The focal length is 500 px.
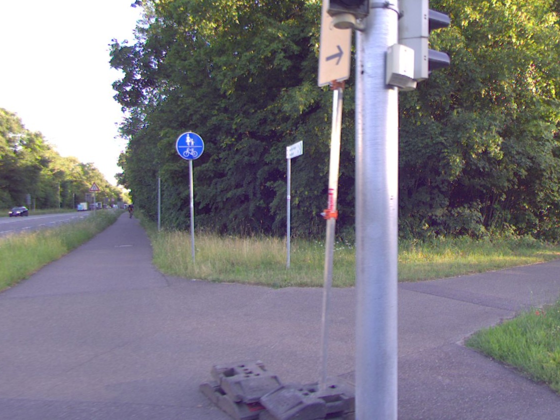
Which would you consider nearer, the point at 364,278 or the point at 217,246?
the point at 364,278

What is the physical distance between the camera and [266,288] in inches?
335

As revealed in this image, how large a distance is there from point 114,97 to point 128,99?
684 mm

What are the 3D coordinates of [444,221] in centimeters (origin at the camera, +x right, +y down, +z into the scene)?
(604, 40, 1787)

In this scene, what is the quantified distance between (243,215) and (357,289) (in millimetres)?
9988

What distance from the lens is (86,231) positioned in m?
22.9

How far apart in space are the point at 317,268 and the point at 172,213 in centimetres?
1525

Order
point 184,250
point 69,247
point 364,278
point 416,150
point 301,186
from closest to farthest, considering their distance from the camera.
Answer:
point 364,278 → point 184,250 → point 416,150 → point 301,186 → point 69,247

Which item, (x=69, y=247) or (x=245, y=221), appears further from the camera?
(x=245, y=221)

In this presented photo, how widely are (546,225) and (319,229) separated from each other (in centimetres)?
859

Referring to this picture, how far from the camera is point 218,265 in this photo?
10300 mm

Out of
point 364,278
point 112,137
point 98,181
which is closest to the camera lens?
point 364,278

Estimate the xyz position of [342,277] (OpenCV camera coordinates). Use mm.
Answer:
(1159, 1207, 9161)

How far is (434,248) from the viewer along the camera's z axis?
13.6 m

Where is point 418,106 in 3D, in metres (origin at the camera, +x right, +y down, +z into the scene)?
(4.21, -3.02, 14.77)

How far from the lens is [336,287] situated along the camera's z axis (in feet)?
28.0

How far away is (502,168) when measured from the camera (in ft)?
48.3

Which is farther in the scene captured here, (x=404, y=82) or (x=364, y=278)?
(x=364, y=278)

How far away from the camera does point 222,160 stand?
775 inches

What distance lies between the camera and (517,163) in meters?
16.0

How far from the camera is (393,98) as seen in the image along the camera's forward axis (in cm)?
309

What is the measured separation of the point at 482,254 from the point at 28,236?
1279cm

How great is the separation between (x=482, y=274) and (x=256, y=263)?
4816 mm
